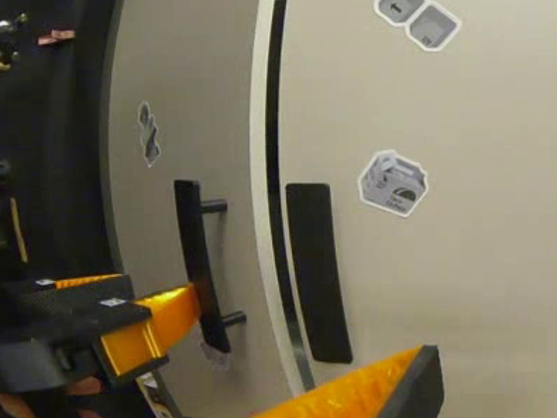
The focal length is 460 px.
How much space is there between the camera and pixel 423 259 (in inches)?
12.80

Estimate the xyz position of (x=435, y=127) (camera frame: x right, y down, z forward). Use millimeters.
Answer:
(111, -66, 303)

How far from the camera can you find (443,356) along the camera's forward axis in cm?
33.5

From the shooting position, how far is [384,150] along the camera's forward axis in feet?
1.065

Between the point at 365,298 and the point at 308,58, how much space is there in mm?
217

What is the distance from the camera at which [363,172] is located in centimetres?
33.6

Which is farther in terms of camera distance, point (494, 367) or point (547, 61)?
point (494, 367)

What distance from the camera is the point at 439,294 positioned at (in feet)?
1.066

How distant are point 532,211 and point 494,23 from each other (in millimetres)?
159

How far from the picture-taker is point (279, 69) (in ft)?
1.181

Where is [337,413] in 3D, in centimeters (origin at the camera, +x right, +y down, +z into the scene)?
(0.9, 6.3, 11.6)

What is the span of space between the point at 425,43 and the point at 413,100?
50 mm

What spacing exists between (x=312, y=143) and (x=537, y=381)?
0.924 feet

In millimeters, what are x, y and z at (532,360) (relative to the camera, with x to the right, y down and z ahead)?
(182, 144, 302)

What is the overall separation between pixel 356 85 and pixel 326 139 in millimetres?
51

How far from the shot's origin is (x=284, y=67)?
358 millimetres

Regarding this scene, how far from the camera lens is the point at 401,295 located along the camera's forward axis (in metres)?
0.340

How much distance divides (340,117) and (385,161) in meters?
0.052

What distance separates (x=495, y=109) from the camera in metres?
0.280
